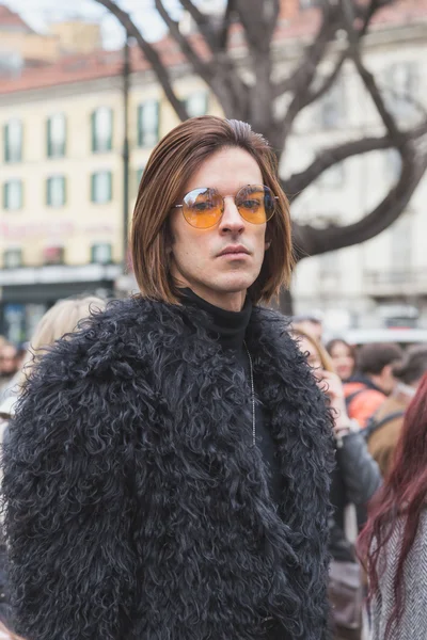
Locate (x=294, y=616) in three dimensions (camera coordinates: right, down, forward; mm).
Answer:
(159, 584, 1856)

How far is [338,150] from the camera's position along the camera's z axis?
7023 millimetres

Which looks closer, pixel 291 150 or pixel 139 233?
pixel 139 233

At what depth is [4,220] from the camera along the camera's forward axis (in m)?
44.3

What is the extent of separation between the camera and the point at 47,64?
49.7 meters

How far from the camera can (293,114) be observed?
6898 millimetres

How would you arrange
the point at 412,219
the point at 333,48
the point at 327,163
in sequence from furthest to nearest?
1. the point at 412,219
2. the point at 333,48
3. the point at 327,163

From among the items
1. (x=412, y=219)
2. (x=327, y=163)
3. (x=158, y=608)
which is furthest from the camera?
(x=412, y=219)

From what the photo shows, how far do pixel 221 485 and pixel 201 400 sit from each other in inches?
6.9

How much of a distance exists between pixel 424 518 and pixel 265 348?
1.89 feet

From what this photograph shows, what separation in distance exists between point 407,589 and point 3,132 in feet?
149

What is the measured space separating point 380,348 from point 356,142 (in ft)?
5.14

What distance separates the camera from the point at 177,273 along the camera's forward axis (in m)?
2.00

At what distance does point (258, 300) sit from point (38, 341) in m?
1.31

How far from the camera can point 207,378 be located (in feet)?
6.23

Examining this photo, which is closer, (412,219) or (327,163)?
(327,163)

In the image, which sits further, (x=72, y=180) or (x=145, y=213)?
(x=72, y=180)

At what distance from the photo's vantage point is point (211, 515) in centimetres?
181

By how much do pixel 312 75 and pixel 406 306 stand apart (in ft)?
111

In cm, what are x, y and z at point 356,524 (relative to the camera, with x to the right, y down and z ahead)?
(67, 95, 439)

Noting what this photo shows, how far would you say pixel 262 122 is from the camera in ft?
22.2

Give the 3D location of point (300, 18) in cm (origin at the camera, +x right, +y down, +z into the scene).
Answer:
(309, -1070, 3341)

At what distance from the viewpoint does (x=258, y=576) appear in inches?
71.6
